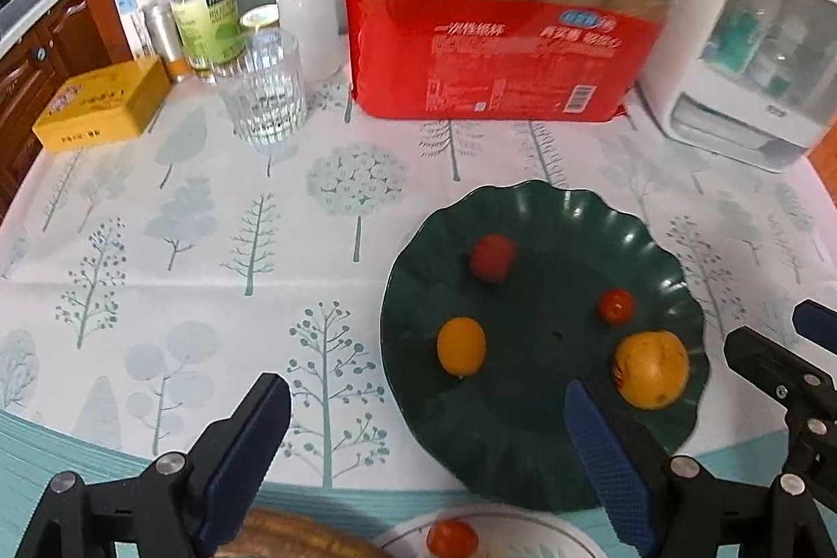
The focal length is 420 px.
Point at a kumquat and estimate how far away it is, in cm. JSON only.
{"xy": [461, 345], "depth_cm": 24.9}
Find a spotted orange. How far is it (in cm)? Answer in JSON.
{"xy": [653, 368], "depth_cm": 22.1}
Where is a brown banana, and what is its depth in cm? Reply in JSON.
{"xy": [318, 550], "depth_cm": 18.5}
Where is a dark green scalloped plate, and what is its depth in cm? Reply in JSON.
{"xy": [494, 442], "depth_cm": 24.1}
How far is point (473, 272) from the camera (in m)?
0.288
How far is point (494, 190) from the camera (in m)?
0.315
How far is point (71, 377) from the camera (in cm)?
24.3
